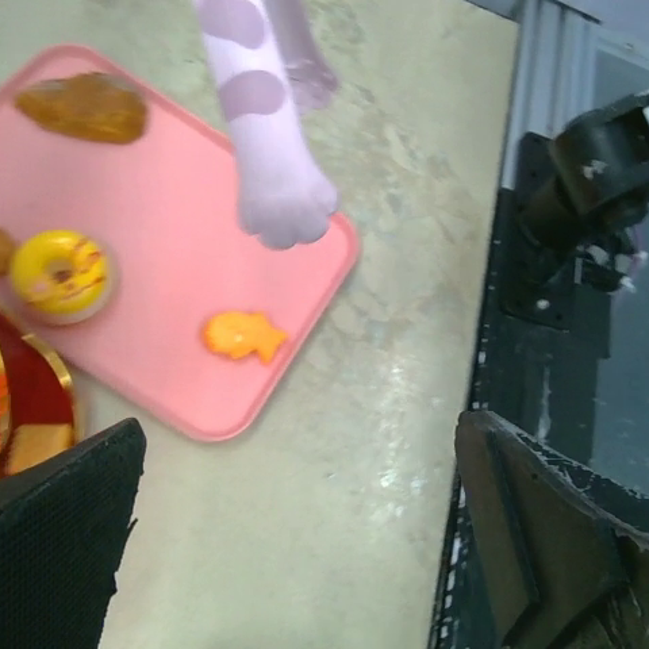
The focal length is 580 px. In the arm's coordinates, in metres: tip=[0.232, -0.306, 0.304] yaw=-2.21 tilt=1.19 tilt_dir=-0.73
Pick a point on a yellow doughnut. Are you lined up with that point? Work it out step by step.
Yellow doughnut: at (58, 269)
Going straight down, the gripper lands at: (231, 501)
Error right in the image ≈ -0.131 m
Error up in the image ≈ 0.148 m
Image right, in the arm's axes = (cos(yaw), sin(yaw)) = (cos(-2.21), sin(-2.21)) = (-0.597, -0.803)
Image up, in the arm's axes = (-sin(yaw), cos(yaw)) = (0.803, -0.597)
Move = error right × image right + error up × image up = -0.131 × (-0.597, -0.803) + 0.148 × (0.803, -0.597) = (0.197, 0.017) m
New position = tip + move = (0.232, -0.306) + (0.197, 0.017) = (0.429, -0.289) m
Distance to move = √(0.197² + 0.017²) = 0.198 m
Lined up (within 0.02 m)? 0.198 ≥ 0.02, so no
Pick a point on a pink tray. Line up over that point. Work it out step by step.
Pink tray: at (146, 192)
Going straight down, the gripper lands at: (231, 501)
Error right in the image ≈ -0.084 m
Error up in the image ≈ 0.234 m
Image right, in the arm's axes = (cos(yaw), sin(yaw)) = (cos(-2.21), sin(-2.21)) = (-0.597, -0.803)
Image up, in the arm's axes = (-sin(yaw), cos(yaw)) = (0.803, -0.597)
Move = error right × image right + error up × image up = -0.084 × (-0.597, -0.803) + 0.234 × (0.803, -0.597) = (0.238, -0.072) m
New position = tip + move = (0.232, -0.306) + (0.238, -0.072) = (0.470, -0.378) m
Distance to move = √(0.238² + (-0.072)²) = 0.249 m
Lined up already (within 0.02 m)? 0.249 ≥ 0.02, so no
